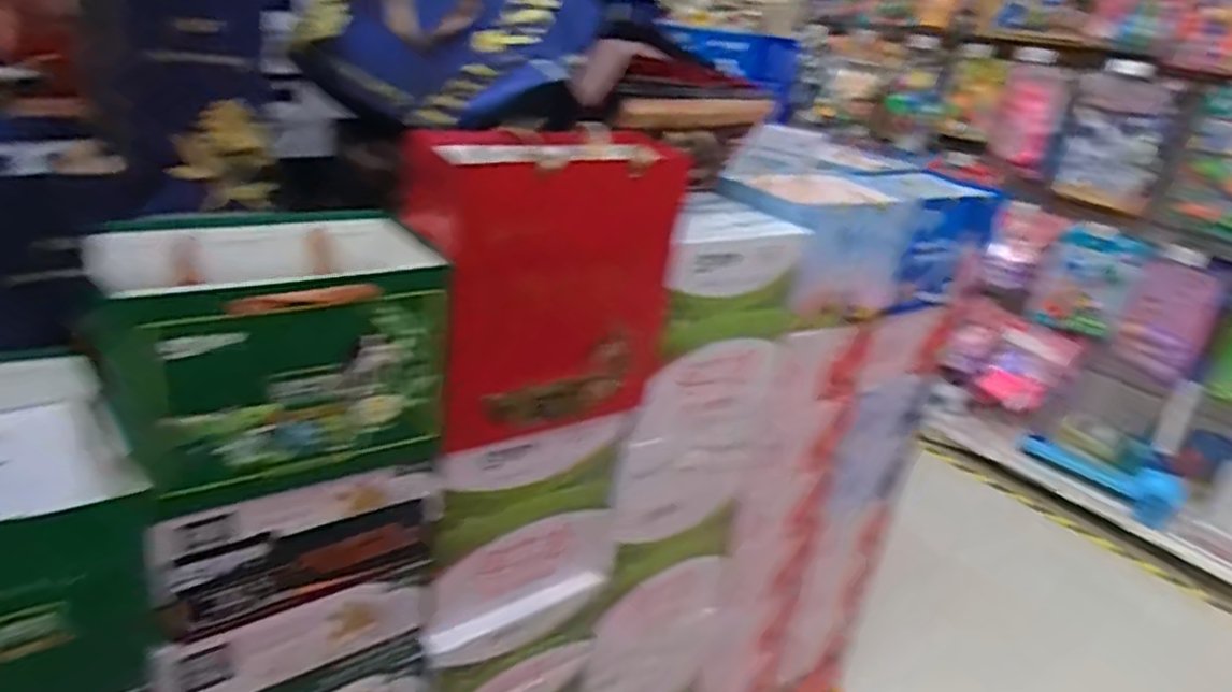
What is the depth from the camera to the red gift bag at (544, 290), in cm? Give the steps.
Edge pixels: (508, 129), (508, 440)
Real size parallel to the image plane ≈ 35.7 cm
Apparent size = 440 − 129 = 311 px
Focal length ≈ 820 px
Distance = focal length × real size / apparent size = 820 × 35.7 / 311 = 94.1 cm
